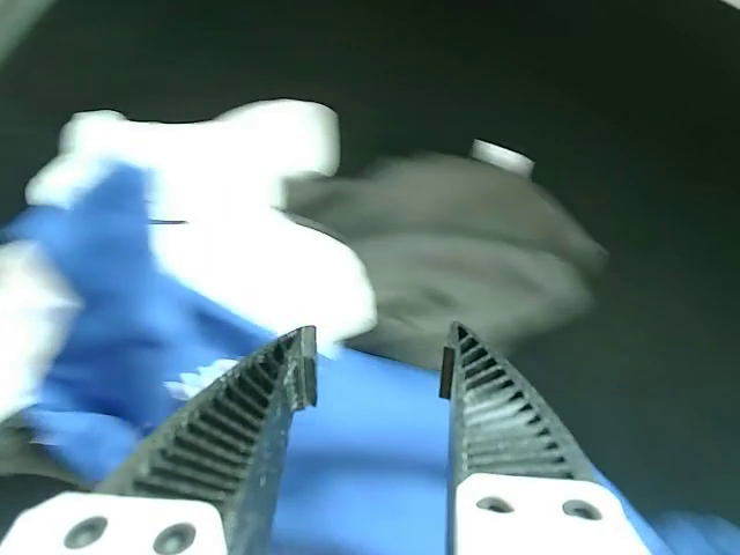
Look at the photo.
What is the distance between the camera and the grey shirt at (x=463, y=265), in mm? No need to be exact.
270 millimeters
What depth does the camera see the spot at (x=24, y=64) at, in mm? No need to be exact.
333 millimeters
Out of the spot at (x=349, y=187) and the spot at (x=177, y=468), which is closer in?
the spot at (x=177, y=468)
